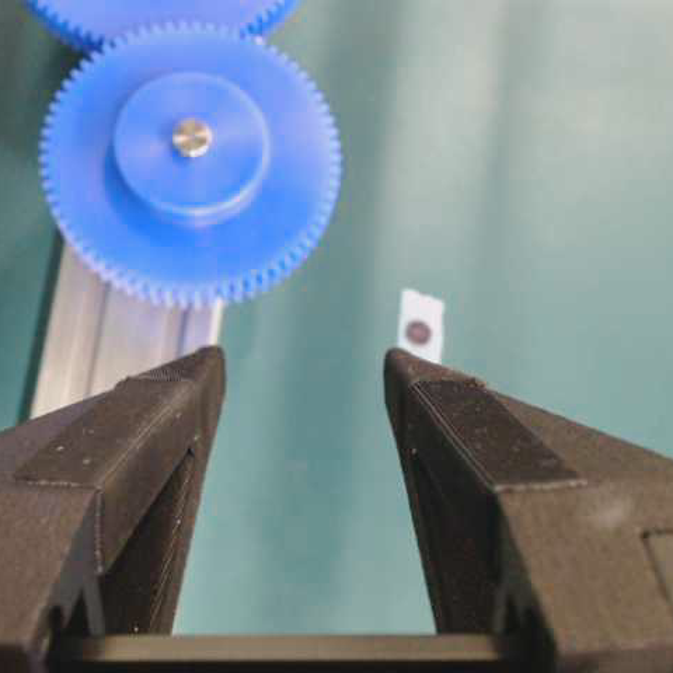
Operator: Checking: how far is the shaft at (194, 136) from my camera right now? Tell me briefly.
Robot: In this image, the depth of the shaft at (194, 136) is roughly 27.3 centimeters.
